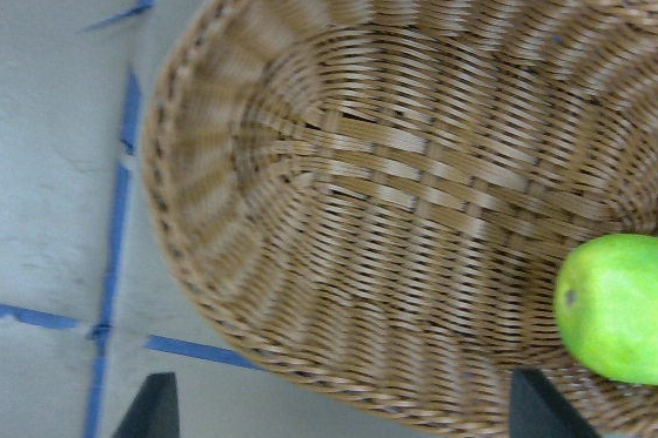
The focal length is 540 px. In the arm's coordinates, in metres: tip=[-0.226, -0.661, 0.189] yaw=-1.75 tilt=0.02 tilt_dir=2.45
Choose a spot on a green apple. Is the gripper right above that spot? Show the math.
Green apple: at (616, 281)
Going straight down, the gripper lands at: (324, 249)
Offset right in the picture ≈ 0.152 m
Offset up in the picture ≈ -0.008 m
Picture right, in the arm's axes = (cos(yaw), sin(yaw)) = (cos(-1.75), sin(-1.75)) = (-0.178, -0.984)
Picture up, in the arm's axes = (-sin(yaw), cos(yaw)) = (0.984, -0.178)
Move = offset right × picture right + offset up × picture up = 0.152 × (-0.178, -0.984) + (-0.008) × (0.984, -0.178) = (-0.035, -0.148) m
Target = tip + move = (-0.226, -0.661) + (-0.035, -0.148) = (-0.261, -0.809) m
Distance to move = √((-0.035)² + (-0.148)²) = 0.152 m
Lined up (within 0.02 m)? 0.152 ≥ 0.02, so no
